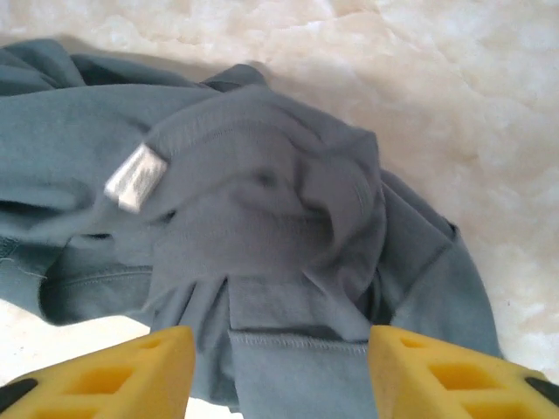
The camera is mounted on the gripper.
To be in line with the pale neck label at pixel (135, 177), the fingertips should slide 0.067 m to the left.
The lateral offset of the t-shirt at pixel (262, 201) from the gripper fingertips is 0.008 m to the left.
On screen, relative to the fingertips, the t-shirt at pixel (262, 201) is higher.
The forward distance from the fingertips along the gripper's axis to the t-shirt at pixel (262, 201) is 0.078 m.
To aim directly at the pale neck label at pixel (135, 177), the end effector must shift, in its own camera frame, up.
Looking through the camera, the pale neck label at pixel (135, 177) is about 0.158 m away.
